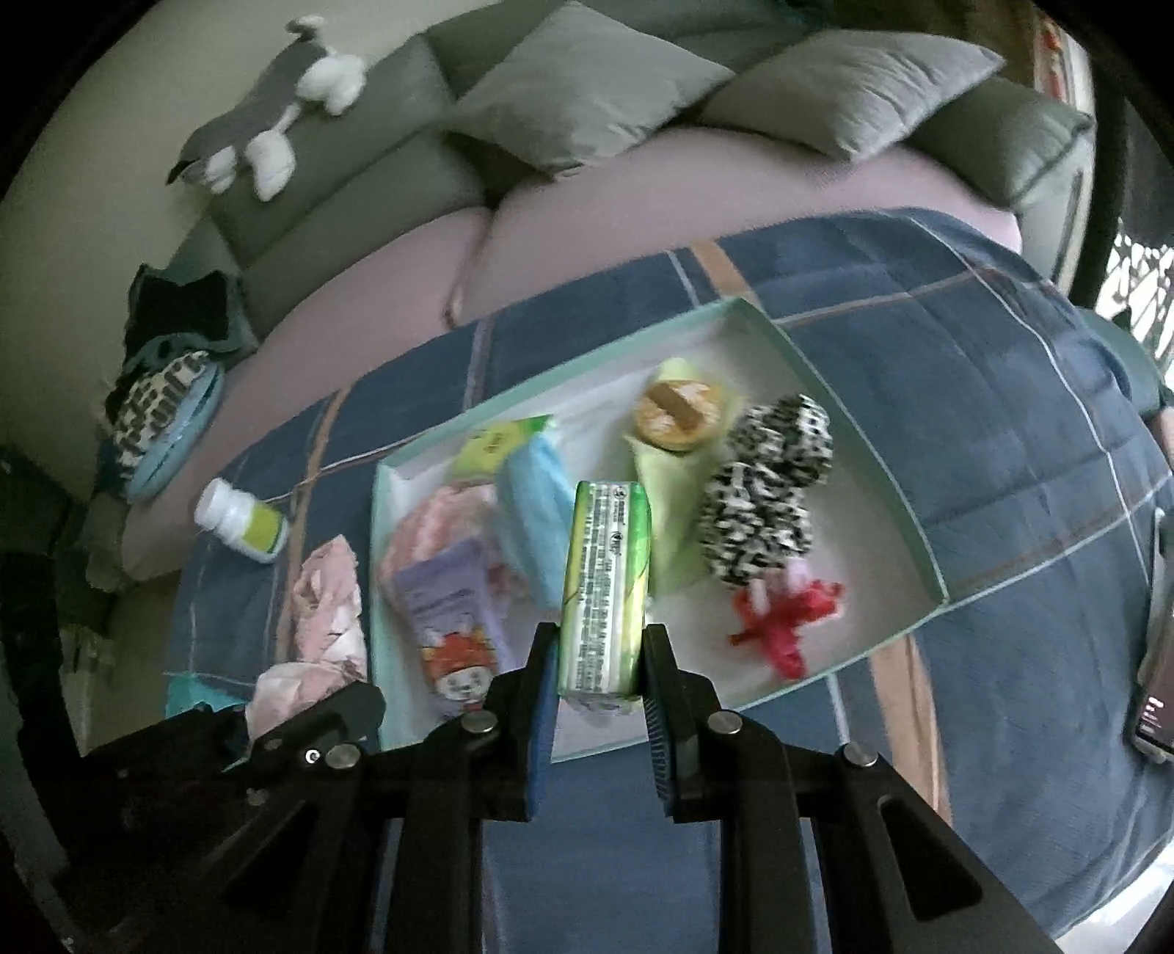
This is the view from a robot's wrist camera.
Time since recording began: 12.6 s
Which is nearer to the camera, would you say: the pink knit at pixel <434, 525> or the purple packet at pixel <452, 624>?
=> the purple packet
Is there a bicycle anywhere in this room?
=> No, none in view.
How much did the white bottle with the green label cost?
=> The photo can't tell me what the bottle cost.
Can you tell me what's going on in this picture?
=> A black two-jawed gripper holds a small green and white package above a shallow tray of assorted small items on a dark blue cloth, with a grey and pink sofa behind.
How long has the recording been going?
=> It has been going for 12.6 seconds.
